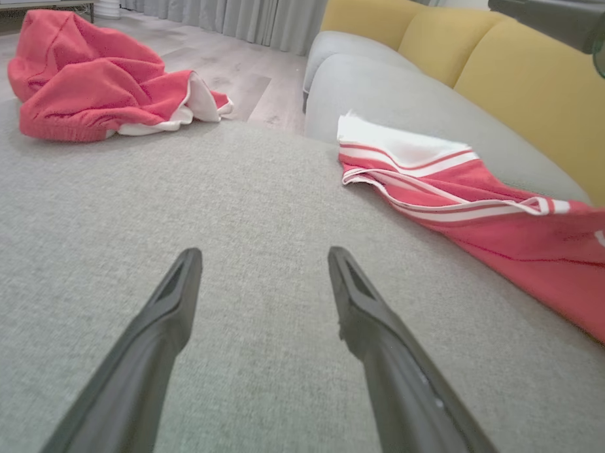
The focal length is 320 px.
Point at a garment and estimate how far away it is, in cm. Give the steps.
Pixel: (95, 89)
Endpoints: (8, 71), (207, 87)
Span in pixels = √((207 - 8)² + (87 - 71)²) = 200 px
Actual span ≈ 16.8 cm
Depth = focal length · actual span / span in pixels = 320 · 16.8 / 200 = 26.9 cm
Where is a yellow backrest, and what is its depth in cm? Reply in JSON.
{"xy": [528, 79], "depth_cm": 95.6}
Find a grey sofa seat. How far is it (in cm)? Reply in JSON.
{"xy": [389, 94], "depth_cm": 78.2}
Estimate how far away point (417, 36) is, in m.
2.008
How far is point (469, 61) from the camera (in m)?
1.335
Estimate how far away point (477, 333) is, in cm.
18.8
